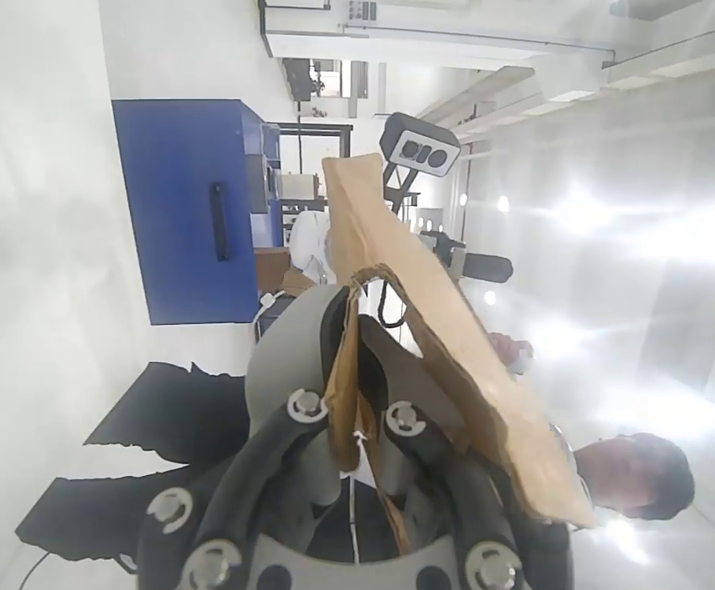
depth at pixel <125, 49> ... 1.97 m
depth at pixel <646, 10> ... 4.17 m
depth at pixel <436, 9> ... 5.11 m
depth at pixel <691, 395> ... 4.22 m
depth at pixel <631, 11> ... 4.24 m
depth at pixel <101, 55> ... 0.48 m
